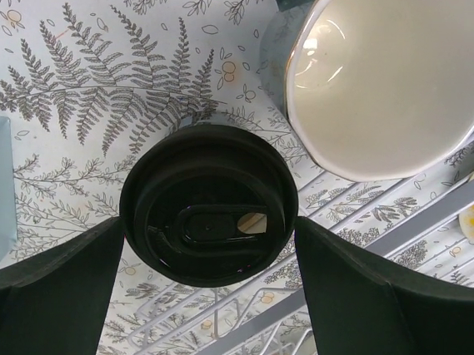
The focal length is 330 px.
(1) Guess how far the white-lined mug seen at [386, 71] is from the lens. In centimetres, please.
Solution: 16.6cm
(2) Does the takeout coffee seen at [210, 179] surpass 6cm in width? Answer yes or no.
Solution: Yes
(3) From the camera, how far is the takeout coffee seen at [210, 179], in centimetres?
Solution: 14.3cm
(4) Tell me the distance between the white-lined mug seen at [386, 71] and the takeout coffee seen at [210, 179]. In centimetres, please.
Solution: 10.8cm
